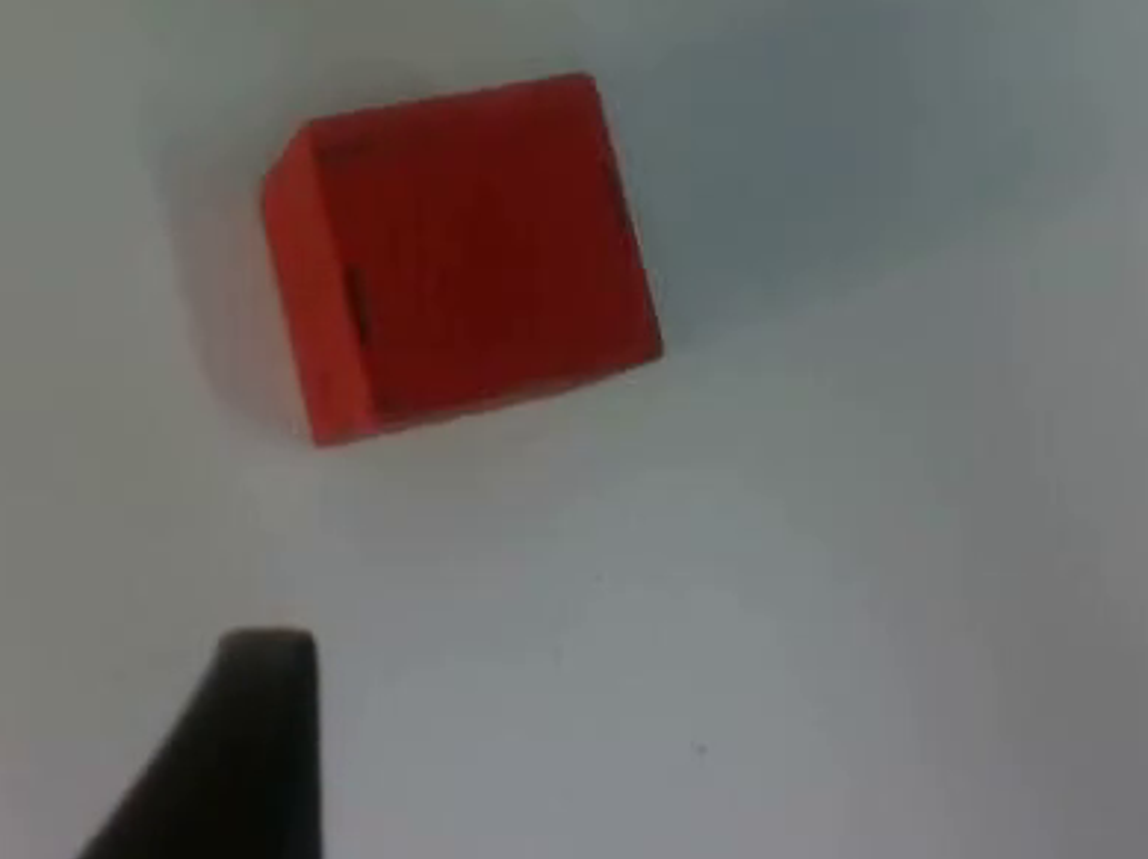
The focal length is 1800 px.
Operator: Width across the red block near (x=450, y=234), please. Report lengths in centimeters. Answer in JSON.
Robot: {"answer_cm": 6.0}
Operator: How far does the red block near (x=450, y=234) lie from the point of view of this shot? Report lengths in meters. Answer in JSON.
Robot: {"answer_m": 0.280}
